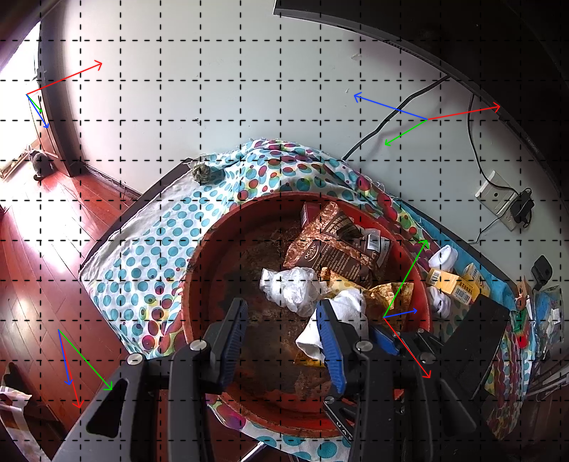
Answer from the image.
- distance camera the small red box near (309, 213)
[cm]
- 31.6 cm
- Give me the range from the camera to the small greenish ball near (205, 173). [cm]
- 54.0 cm
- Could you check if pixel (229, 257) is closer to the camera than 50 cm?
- yes
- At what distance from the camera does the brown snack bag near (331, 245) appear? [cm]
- 26.2 cm
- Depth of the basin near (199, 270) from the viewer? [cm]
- 23.8 cm
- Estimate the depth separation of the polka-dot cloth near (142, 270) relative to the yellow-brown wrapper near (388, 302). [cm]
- 16.2 cm
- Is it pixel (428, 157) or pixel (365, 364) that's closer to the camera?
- pixel (365, 364)
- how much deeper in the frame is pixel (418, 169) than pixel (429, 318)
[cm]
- 14.5 cm
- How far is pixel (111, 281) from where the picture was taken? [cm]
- 36.2 cm
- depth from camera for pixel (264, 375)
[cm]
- 20.9 cm
